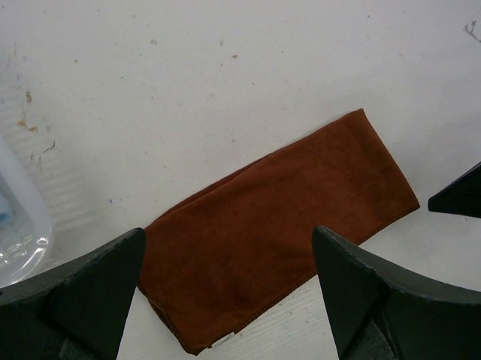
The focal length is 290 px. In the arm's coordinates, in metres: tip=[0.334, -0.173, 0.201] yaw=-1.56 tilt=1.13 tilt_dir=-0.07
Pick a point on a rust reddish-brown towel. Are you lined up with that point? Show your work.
Rust reddish-brown towel: at (229, 251)
Going straight down, the gripper lands at: (206, 250)
Error right in the image ≈ 0.025 m
Error up in the image ≈ -0.001 m
Image right, in the arm's axes = (cos(yaw), sin(yaw)) = (cos(-1.56), sin(-1.56)) = (0.011, -1.000)
Image up, in the arm's axes = (-sin(yaw), cos(yaw)) = (1.000, 0.011)
Move = error right × image right + error up × image up = 0.025 × (0.011, -1.000) + (-0.001) × (1.000, 0.011) = (-0.001, -0.025) m
New position = tip + move = (0.334, -0.173) + (-0.001, -0.025) = (0.333, -0.198) m
Length of the move = √((-0.001)² + (-0.025)²) = 0.025 m
Lined up (within 0.02 m)? 0.025 ≥ 0.02, so no
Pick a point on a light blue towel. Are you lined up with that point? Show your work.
Light blue towel: at (5, 209)
Going straight down, the gripper lands at: (206, 250)
Error right in the image ≈ -0.187 m
Error up in the image ≈ 0.032 m
Image right, in the arm's axes = (cos(yaw), sin(yaw)) = (cos(-1.56), sin(-1.56)) = (0.011, -1.000)
Image up, in the arm's axes = (-sin(yaw), cos(yaw)) = (1.000, 0.011)
Move = error right × image right + error up × image up = -0.187 × (0.011, -1.000) + 0.032 × (1.000, 0.011) = (0.030, 0.187) m
New position = tip + move = (0.334, -0.173) + (0.030, 0.187) = (0.364, 0.014) m
Length of the move = √(0.030² + 0.187²) = 0.189 m
Lined up (within 0.02 m)? 0.189 ≥ 0.02, so no
